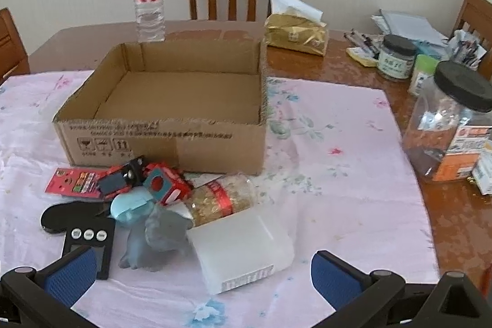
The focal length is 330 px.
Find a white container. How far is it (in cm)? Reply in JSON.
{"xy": [244, 247], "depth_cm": 28.8}
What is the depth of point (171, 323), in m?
0.276
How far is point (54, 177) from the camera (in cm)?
39.8
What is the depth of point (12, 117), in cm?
51.6
